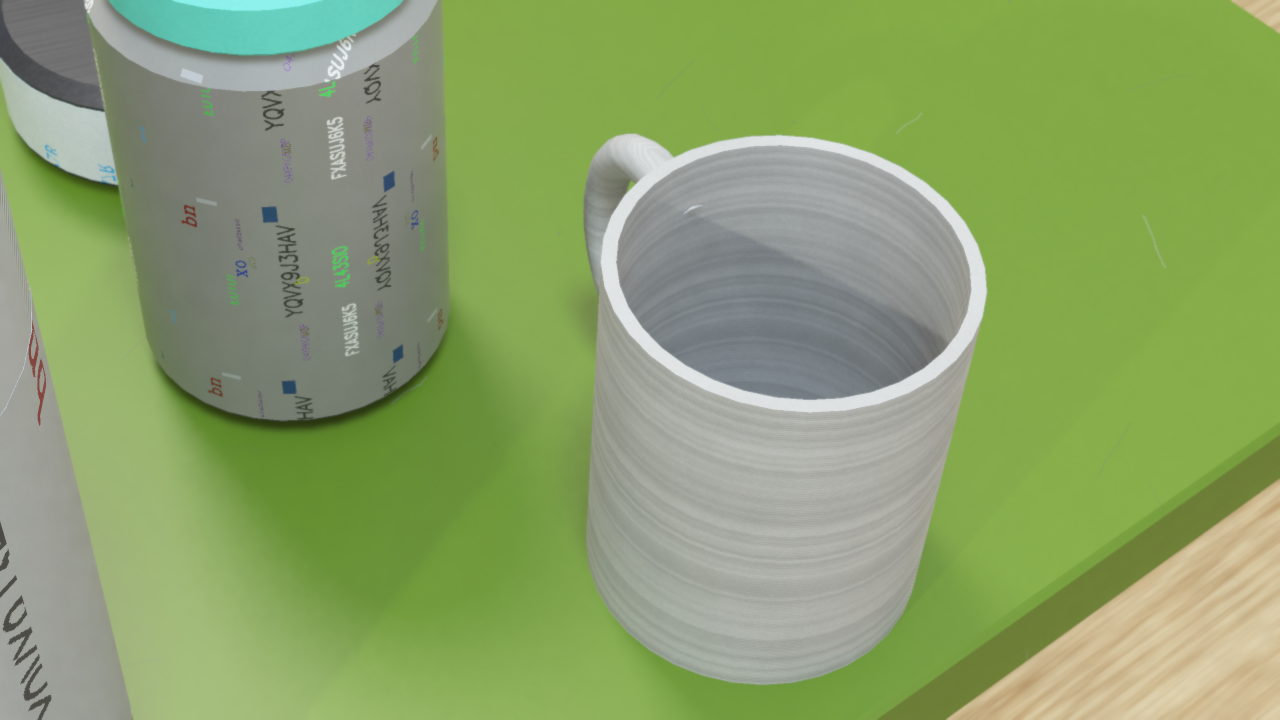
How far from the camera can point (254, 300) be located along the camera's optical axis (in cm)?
46.1

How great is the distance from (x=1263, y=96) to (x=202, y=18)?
329 mm

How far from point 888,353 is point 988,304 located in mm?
81

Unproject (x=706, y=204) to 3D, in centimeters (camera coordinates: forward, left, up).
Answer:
(44.5, -1.4, 3.3)

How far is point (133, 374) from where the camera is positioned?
1.663 ft

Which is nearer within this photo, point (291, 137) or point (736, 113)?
point (291, 137)

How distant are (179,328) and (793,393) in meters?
0.145

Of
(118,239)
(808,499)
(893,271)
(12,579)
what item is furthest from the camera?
(118,239)

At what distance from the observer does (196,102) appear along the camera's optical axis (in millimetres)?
420

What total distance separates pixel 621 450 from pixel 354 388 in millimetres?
92

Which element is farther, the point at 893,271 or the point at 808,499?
the point at 893,271

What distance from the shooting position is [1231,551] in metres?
1.530

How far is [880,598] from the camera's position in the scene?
17.64 inches

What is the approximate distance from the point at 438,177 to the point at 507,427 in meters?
0.066

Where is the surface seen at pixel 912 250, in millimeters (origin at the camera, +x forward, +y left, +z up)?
(441, -58, 23)

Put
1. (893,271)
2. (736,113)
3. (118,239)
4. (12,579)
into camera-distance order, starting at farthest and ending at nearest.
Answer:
(736,113), (118,239), (893,271), (12,579)

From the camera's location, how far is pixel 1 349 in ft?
0.961

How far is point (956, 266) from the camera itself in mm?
425

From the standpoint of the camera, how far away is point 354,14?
415mm

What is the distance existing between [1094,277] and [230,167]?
0.774ft

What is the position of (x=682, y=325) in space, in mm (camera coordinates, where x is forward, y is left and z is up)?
(471, -10, 8)

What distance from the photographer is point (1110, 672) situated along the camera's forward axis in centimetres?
145.3
